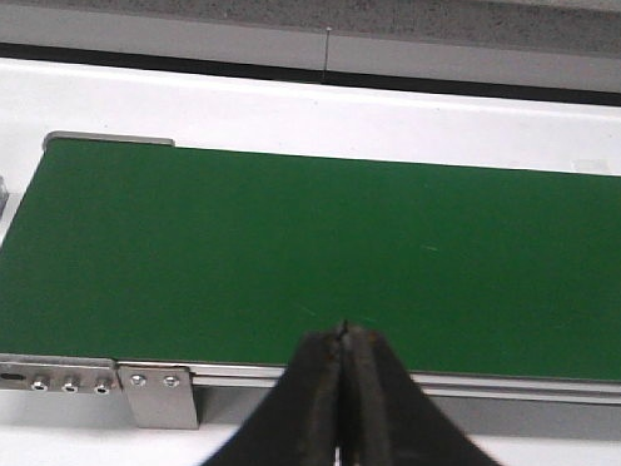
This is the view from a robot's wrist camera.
Along the viewing direction, how far away is the spot at (481, 157)?
Answer: Estimated at 19.7 inches.
Estimate how far from the lens the spot at (4, 307) is.
Answer: Around 12.2 inches.
Measured from the camera, is the spot at (68, 282) farther than the spot at (105, 80)?
Answer: no
